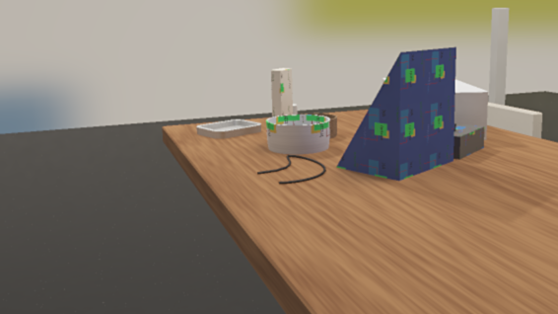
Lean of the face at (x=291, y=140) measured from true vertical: 3 deg
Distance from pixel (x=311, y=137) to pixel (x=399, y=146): 0.176 m
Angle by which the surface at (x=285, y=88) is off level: 90 deg
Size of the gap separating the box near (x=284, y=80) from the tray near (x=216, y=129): 0.023 m
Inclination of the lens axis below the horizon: 14 deg
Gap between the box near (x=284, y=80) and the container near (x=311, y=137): 0.096 m
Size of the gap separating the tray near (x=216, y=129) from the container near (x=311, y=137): 0.088 m
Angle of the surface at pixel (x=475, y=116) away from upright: 0 deg
